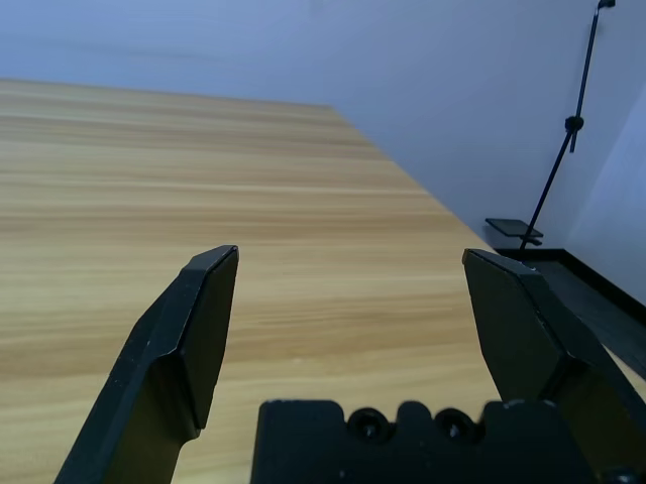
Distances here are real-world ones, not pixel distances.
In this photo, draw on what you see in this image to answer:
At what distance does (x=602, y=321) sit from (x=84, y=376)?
1817 mm

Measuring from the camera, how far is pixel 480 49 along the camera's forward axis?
46.72 inches

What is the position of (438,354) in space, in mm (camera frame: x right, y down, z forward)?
(95, 88, 310)

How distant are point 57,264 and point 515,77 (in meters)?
1.380

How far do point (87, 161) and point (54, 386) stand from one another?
0.421 metres

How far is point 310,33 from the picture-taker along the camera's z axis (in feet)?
3.339

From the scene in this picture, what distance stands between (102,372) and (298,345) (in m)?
0.135

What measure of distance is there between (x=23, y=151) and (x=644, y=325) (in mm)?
2016

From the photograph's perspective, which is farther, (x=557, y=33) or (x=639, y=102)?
(x=639, y=102)

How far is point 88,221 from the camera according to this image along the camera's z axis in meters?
0.445

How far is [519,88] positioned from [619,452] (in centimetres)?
147.6

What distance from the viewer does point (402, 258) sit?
0.445 metres

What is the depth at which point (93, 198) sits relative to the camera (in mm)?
471

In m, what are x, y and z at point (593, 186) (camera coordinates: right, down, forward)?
(1.143, -0.230, 1.627)

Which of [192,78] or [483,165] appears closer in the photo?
[192,78]

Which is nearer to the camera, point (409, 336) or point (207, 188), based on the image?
point (409, 336)

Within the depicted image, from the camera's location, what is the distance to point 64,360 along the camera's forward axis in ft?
0.876

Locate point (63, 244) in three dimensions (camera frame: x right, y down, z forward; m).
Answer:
(-0.256, 0.003, 0.398)

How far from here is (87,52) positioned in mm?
894

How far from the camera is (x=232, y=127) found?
73.7cm

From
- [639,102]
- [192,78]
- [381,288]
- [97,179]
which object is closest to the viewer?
[381,288]

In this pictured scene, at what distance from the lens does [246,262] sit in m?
0.406

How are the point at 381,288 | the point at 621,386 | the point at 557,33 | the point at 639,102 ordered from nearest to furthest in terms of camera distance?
the point at 621,386
the point at 381,288
the point at 557,33
the point at 639,102
